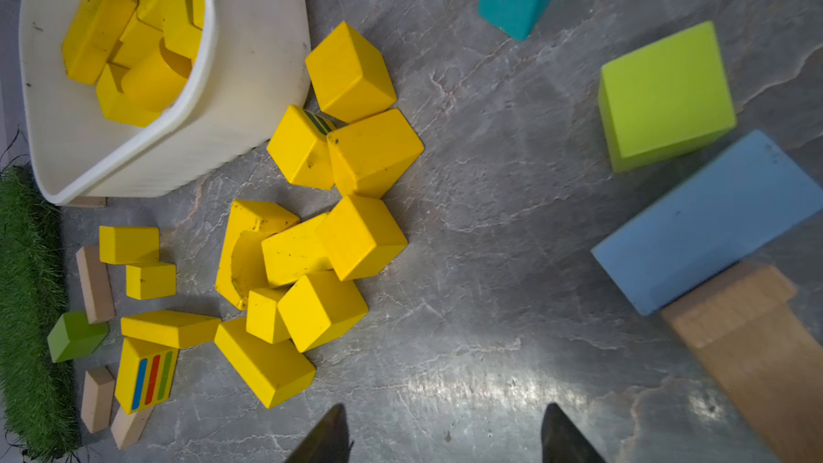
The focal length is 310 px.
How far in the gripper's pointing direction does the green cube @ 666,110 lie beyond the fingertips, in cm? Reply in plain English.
Depth-wise, along the approach, the green cube @ 666,110 lies in front of the fingers by 4.0 cm.
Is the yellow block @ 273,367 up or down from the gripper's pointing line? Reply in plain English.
In the gripper's own frame, pointing straight at the yellow block @ 273,367 requires the gripper to move down.
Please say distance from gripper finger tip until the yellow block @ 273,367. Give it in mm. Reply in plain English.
Straight-line range from the fingertips to the yellow block @ 273,367: 138 mm.
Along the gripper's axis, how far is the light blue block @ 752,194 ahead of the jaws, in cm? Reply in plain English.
Moving straight along its axis, the tool tip reaches the level of the light blue block @ 752,194 after 3.3 cm.
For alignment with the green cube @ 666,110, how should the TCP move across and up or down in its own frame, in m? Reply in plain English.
In the gripper's frame, pointing the fingers straight at the green cube @ 666,110 calls for a shift of 0.068 m to the right and 0.081 m up.
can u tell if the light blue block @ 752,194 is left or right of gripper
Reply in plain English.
The side of the gripper that the light blue block @ 752,194 is on is the right.
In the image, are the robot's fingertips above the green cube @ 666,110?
No.
